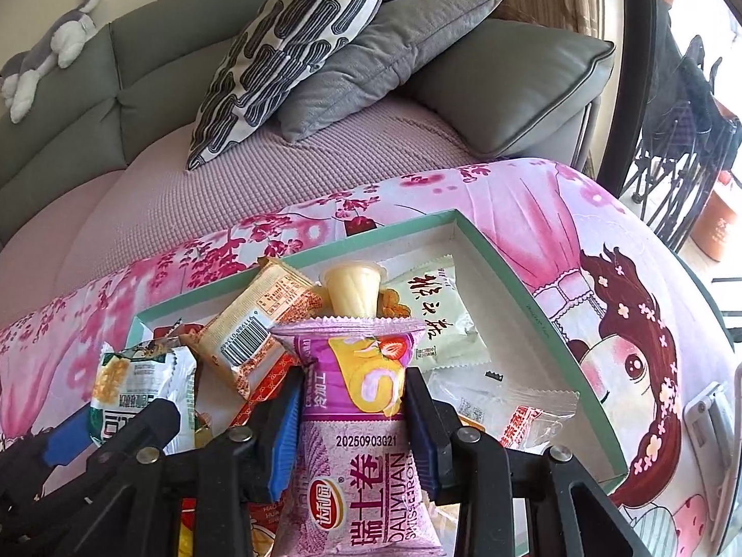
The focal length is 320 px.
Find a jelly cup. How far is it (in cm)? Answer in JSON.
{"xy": [349, 289], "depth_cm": 20.3}
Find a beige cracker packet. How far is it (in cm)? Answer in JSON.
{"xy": [262, 320], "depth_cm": 19.3}
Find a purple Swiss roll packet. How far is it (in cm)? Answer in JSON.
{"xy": [359, 464], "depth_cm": 8.7}
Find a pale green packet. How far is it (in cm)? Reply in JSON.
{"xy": [436, 320], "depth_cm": 19.3}
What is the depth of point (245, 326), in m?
0.189
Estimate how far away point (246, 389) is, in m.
0.188
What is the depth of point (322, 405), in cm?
9.7
